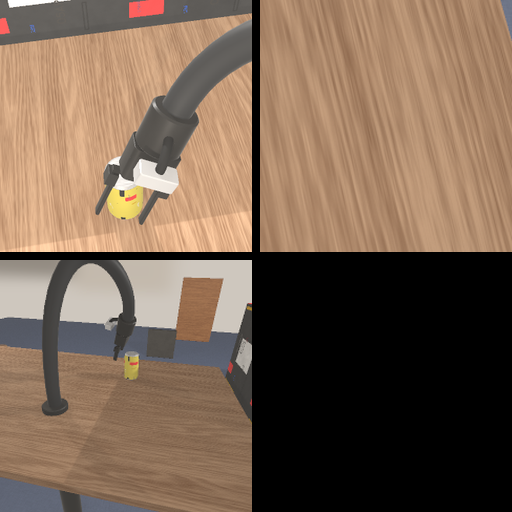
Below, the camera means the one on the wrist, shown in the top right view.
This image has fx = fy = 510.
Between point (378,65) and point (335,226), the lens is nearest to point (335,226).
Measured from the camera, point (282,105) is 26.8 centimeters away.
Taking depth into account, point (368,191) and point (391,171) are 2.0 centimeters apart.
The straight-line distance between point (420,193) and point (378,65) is 8.0 centimeters.
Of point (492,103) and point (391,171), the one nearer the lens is point (391,171).
